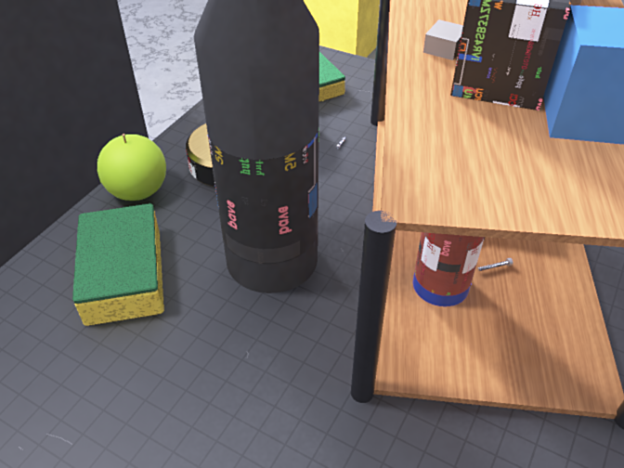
Q: Which sits in front relative to the camera, the surface at (x=268, y=264) or the block at (x=623, y=75)?
[1] the block at (x=623, y=75) [2] the surface at (x=268, y=264)
A: [1]
Q: I'd like to know which is nearer the camera: the sponge at (x=118, y=265) or the surface at (x=518, y=195).
[1] the surface at (x=518, y=195) [2] the sponge at (x=118, y=265)
A: [1]
Q: Depth estimate for the surface at (x=191, y=235), please.
[1] 24.5 in [2] 16.1 in
A: [1]
Q: Which is nearer in depth, the surface at (x=189, y=105) or the surface at (x=266, y=287)?
[1] the surface at (x=266, y=287) [2] the surface at (x=189, y=105)
A: [1]
